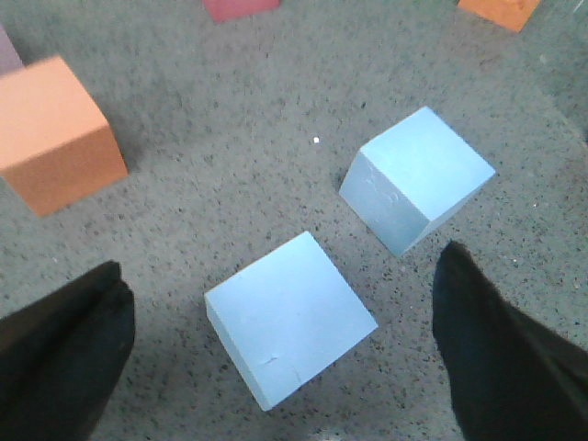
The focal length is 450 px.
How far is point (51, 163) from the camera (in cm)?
24.6
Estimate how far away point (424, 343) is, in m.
0.272
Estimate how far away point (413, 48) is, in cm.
39.3
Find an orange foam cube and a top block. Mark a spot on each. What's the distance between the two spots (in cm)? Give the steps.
Orange foam cube: at (60, 153), depth ≈ 24.4 cm
Top block: at (411, 178), depth ≈ 25.5 cm
Gap in the image plane ≈ 19.2 cm
Depth gap = 25.5 − 24.4 = 1.1 cm
Straight-line distance = √(gap in the image plane² + depth gap²) = √(19.2² + 1.1²) = 19.2 cm
